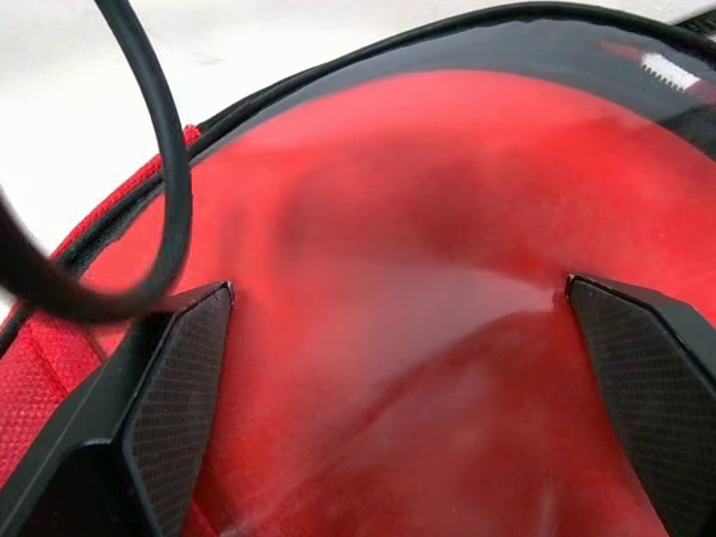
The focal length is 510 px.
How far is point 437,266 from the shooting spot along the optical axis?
0.350 ft

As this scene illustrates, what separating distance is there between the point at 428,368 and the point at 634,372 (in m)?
0.034

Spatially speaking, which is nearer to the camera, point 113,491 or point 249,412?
point 113,491

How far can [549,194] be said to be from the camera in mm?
113

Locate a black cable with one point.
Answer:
(177,192)

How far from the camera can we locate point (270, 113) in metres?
0.136

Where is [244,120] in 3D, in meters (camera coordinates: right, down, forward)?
(-0.030, -0.039, 0.133)

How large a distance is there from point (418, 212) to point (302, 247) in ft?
0.088

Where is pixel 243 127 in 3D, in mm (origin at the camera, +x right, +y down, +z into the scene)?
(-30, -37, 131)

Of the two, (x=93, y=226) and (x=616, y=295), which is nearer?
(x=616, y=295)

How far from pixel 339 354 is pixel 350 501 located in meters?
0.026

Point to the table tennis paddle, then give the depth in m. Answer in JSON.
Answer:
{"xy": [459, 306], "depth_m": 0.102}

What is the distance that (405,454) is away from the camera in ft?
0.291

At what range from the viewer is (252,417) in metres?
0.092

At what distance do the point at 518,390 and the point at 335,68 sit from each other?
0.104 meters

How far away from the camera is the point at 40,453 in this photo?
56 mm

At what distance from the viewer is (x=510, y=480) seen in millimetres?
87

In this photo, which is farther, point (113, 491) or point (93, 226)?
point (93, 226)

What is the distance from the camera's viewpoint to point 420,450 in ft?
0.292
